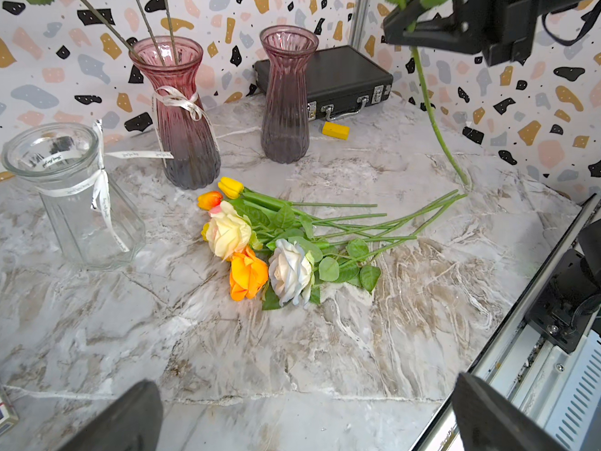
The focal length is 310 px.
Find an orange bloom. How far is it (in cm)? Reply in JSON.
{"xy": [247, 280], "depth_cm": 42.7}
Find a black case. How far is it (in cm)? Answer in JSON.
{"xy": [344, 79], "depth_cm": 73.5}
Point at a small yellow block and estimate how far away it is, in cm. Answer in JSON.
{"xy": [335, 131], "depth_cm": 69.1}
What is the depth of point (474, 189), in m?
0.646
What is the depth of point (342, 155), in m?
0.666
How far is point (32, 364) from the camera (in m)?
0.368
